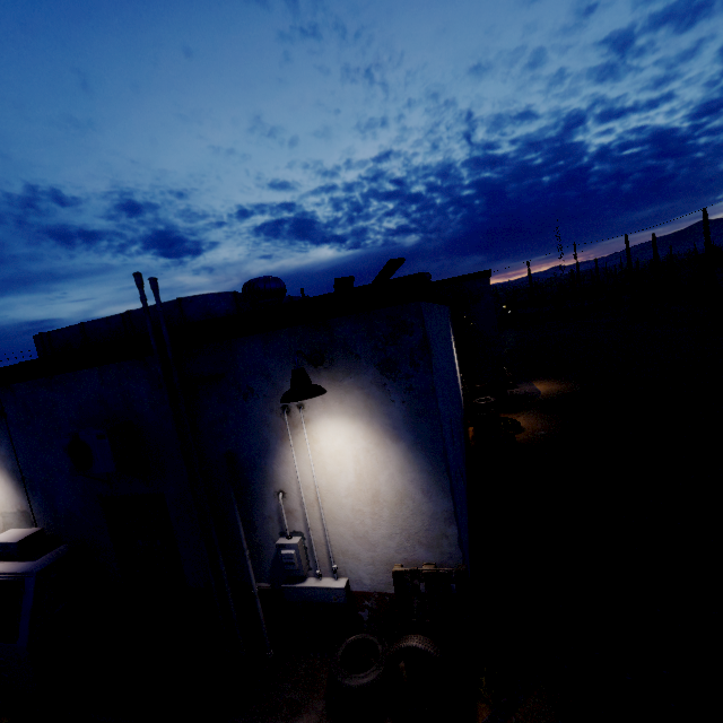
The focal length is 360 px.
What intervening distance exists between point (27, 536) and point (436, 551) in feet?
19.1

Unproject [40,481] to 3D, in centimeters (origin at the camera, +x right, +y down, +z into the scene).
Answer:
(-480, 180, 540)

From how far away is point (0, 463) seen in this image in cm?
558

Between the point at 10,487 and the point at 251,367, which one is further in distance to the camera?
the point at 10,487

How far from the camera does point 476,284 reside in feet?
45.0

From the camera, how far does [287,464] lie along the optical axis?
13.9 feet

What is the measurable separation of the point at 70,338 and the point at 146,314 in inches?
119

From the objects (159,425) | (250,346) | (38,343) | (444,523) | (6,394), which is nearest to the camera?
(444,523)

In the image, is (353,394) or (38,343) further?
(38,343)

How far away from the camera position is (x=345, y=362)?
3.88 meters

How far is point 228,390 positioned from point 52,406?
2909mm

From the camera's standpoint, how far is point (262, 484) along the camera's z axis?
4375mm

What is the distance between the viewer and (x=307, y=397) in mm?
3303

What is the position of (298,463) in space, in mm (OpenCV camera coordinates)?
(-729, 1189, 4203)

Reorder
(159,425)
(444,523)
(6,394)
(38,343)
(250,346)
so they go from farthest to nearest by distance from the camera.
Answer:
(38,343)
(6,394)
(159,425)
(250,346)
(444,523)

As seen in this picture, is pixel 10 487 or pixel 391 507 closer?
pixel 391 507

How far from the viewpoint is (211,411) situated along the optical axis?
4.42 meters

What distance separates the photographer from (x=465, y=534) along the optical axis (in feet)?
14.8

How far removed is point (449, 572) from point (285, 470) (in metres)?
2.09

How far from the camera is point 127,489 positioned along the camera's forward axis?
4.96 metres

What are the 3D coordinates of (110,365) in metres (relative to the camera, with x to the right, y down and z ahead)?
(-3.29, 0.05, 4.73)

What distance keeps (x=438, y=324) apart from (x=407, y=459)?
2.74 metres

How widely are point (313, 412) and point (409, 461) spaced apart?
1178 millimetres
